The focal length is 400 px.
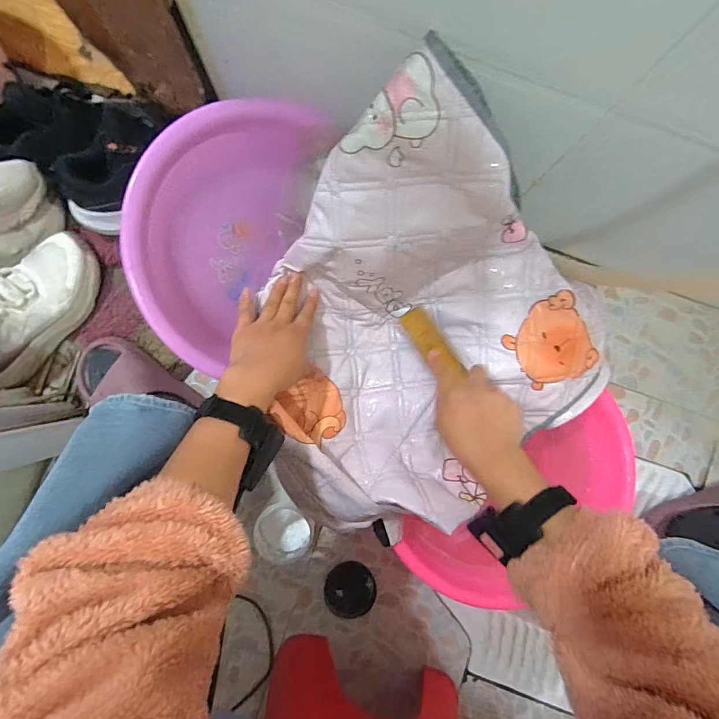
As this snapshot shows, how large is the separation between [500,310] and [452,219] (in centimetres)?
13.8

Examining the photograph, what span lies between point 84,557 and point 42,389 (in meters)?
0.501

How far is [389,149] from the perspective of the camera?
38.7cm

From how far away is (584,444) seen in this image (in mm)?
604

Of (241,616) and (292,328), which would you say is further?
(241,616)

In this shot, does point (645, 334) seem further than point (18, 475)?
Yes

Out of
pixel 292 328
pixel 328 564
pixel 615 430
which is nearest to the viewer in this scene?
pixel 292 328

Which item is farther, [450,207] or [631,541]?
[450,207]

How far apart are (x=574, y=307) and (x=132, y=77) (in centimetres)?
67.3

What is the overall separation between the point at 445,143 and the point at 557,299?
23.8 centimetres

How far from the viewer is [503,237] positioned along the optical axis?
48.1 centimetres

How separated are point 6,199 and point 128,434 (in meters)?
0.353

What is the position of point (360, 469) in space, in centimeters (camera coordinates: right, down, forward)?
(0.1, 13.4, 48.8)

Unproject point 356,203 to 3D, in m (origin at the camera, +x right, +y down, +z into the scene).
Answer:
(-0.003, -0.162, 0.414)

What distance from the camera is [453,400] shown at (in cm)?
42.8

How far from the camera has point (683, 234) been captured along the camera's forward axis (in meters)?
0.461

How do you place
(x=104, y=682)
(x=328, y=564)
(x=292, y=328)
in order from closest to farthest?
(x=104, y=682)
(x=292, y=328)
(x=328, y=564)

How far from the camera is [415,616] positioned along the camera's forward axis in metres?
0.655

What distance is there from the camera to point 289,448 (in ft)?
1.497

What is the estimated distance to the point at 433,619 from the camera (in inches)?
25.62

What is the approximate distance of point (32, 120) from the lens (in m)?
0.514

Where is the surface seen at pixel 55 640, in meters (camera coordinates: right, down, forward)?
(-0.159, 0.147, 0.209)

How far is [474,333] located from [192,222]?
0.404m
